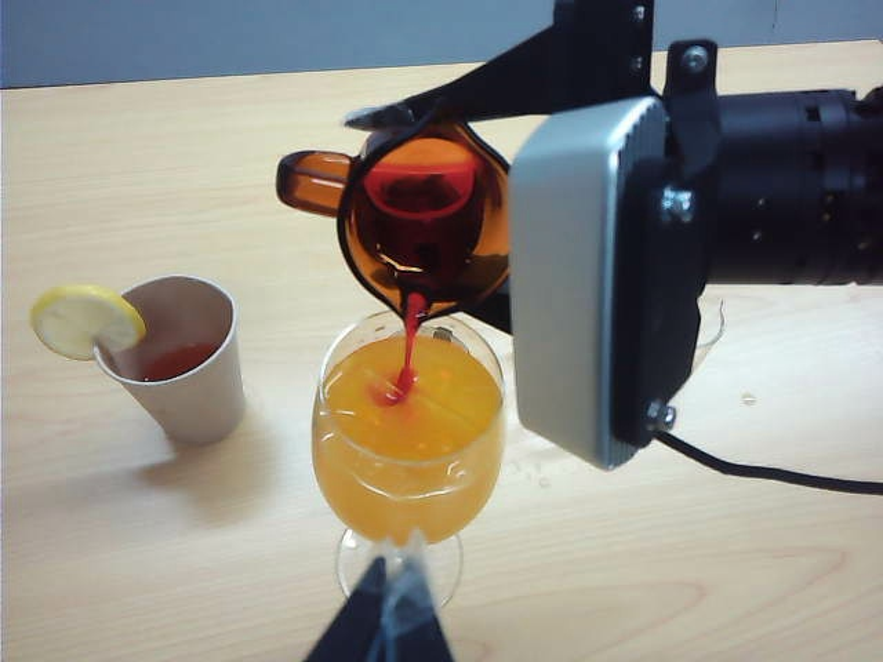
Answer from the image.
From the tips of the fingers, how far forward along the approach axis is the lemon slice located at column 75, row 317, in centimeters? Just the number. 22.7
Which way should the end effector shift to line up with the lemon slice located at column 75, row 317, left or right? left
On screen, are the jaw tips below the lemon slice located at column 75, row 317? yes
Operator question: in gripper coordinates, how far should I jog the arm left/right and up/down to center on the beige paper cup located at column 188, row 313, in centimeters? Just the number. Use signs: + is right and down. (-15.8, 9.9)
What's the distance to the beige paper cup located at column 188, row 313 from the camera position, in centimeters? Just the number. 39.0
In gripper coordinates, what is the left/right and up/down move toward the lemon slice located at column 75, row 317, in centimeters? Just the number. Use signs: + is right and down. (-19.2, 7.4)
